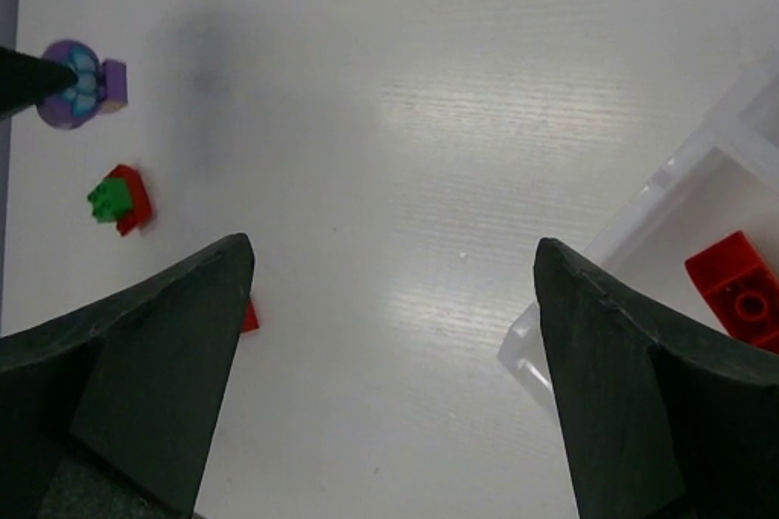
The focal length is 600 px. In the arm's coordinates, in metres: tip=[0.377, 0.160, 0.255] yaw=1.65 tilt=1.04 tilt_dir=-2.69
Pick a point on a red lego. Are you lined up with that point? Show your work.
Red lego: pixel (737, 283)
Spot straight below the gripper: (620, 225)
Offset right in the image ≈ 0.063 m
Offset up in the image ≈ -0.026 m
Image right, in the arm's axes = (cos(yaw), sin(yaw)) = (cos(1.65), sin(1.65)) = (-0.079, 0.997)
Image up, in the arm's axes = (-sin(yaw), cos(yaw)) = (-0.997, -0.079)
Move = offset right × image right + offset up × image up = 0.063 × (-0.079, 0.997) + (-0.026) × (-0.997, -0.079) = (0.021, 0.065) m
Goal = tip + move = (0.377, 0.160) + (0.021, 0.065) = (0.398, 0.225) m
Distance to move = √(0.021² + 0.065²) = 0.068 m
Lined up (within 0.02 m)? 0.068 ≥ 0.02, so no
